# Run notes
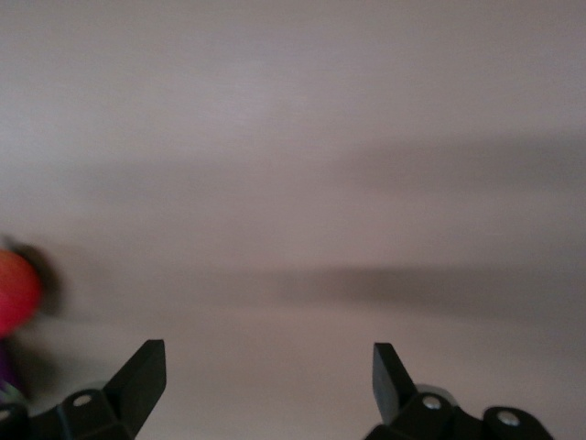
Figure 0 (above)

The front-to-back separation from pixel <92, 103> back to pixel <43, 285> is 6.6 cm.
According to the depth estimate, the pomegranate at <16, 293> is 29.3 cm from the camera.
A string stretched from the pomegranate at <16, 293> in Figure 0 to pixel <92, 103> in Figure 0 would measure 17.2 cm.
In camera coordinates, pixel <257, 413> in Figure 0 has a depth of 30.0 cm.
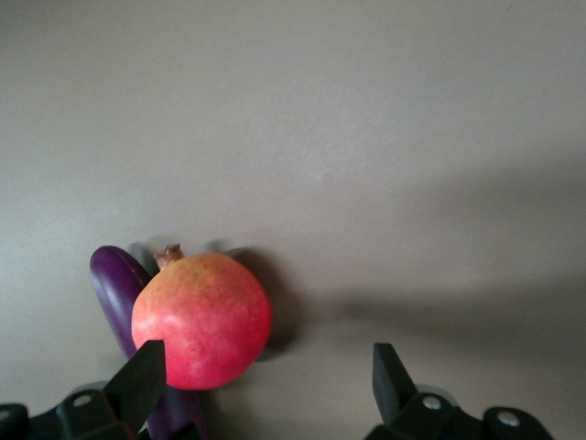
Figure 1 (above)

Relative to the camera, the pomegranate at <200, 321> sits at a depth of 18.1 cm.
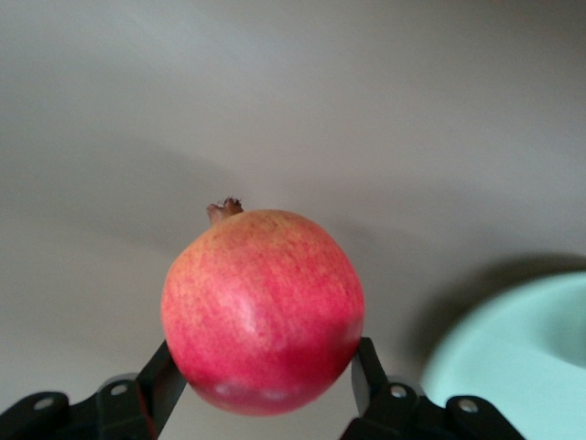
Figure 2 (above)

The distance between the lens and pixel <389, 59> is 23.3 cm.
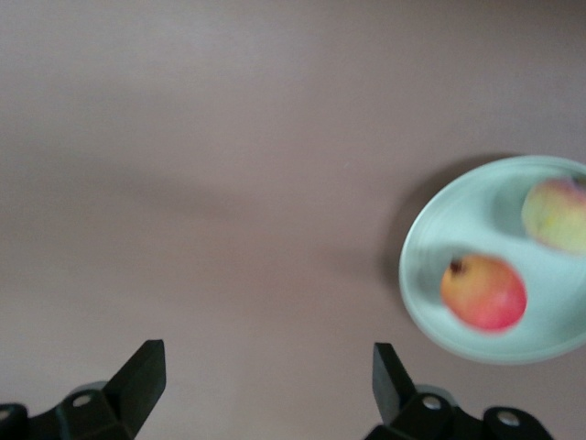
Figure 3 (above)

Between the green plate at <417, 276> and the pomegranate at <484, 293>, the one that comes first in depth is the pomegranate.
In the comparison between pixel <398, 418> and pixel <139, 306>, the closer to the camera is pixel <398, 418>.
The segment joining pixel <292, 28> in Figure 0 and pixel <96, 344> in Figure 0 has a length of 31.9 cm.
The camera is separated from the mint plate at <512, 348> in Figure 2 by 27.7 cm.
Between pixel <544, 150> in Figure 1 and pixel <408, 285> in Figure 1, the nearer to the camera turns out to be pixel <544, 150> in Figure 1.
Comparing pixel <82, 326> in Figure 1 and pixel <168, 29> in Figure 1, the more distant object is pixel <82, 326> in Figure 1.
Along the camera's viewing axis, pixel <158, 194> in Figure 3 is 42.2 cm out.
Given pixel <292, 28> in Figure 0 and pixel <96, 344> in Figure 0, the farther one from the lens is pixel <96, 344> in Figure 0.
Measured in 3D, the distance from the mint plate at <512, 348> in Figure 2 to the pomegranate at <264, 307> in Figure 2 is 25.3 cm.
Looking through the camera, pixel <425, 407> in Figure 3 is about 10.2 cm away.
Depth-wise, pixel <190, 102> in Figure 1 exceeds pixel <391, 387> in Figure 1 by 11.3 cm.
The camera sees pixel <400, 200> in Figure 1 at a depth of 18.9 cm.
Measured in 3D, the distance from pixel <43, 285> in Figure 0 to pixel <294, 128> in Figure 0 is 28.2 cm.
